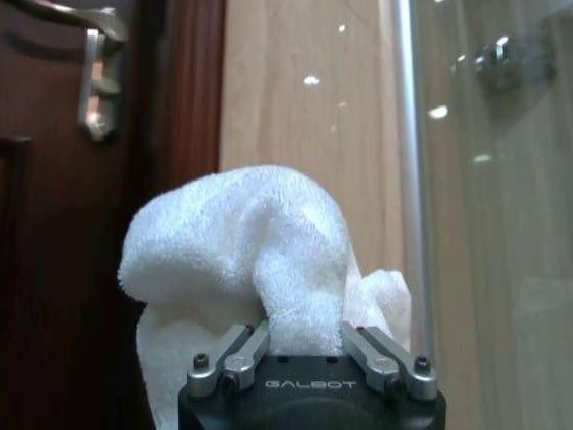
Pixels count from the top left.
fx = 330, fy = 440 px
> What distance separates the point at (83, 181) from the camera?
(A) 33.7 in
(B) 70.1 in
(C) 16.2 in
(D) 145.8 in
(C)
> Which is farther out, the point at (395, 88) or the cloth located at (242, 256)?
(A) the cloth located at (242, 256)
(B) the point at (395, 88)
(B)
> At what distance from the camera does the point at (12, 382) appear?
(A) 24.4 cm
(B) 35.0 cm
(B)
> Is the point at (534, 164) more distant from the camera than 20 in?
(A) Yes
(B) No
(A)
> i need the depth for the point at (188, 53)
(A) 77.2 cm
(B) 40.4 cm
(B)
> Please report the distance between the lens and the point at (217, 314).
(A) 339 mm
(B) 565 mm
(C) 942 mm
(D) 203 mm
(D)
